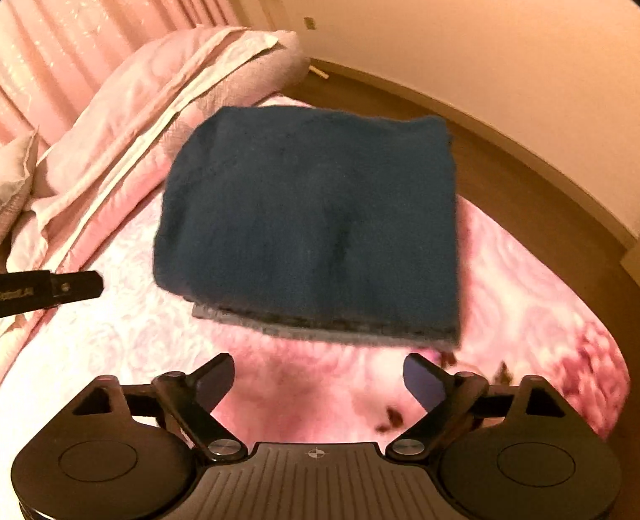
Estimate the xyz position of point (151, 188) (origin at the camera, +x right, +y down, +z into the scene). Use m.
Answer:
(-0.337, -0.148, 0.547)

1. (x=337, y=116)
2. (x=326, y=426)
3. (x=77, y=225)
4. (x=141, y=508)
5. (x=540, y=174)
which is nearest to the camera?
(x=141, y=508)

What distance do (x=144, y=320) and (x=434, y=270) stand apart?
0.395 meters

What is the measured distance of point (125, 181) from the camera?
49.5 cm

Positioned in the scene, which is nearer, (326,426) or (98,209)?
(326,426)

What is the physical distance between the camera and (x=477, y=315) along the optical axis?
28.0 centimetres

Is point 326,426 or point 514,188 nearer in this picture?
point 326,426

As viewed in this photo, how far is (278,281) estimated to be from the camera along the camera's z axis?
0.280 meters

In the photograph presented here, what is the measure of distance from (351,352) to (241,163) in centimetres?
23.7

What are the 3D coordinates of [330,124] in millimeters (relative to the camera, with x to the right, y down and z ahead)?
(13, -156, 332)

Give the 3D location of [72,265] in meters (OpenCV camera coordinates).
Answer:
(-0.502, 0.002, 0.486)

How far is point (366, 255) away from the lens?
279 millimetres

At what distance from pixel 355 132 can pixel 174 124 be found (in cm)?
38.0

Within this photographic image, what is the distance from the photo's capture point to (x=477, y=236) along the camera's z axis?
1.059 ft

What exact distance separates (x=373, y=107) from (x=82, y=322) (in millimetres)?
1458

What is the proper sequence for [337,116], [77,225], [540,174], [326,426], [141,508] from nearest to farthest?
1. [141,508]
2. [326,426]
3. [337,116]
4. [77,225]
5. [540,174]

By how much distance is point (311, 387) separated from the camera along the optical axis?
294 mm

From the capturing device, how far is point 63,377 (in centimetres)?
39.3

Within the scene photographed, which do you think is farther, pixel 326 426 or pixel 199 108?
pixel 199 108

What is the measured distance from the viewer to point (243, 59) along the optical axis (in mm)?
533

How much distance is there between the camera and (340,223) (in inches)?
11.31

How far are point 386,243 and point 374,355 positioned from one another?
109 mm

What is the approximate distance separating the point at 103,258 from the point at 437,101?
136.4cm
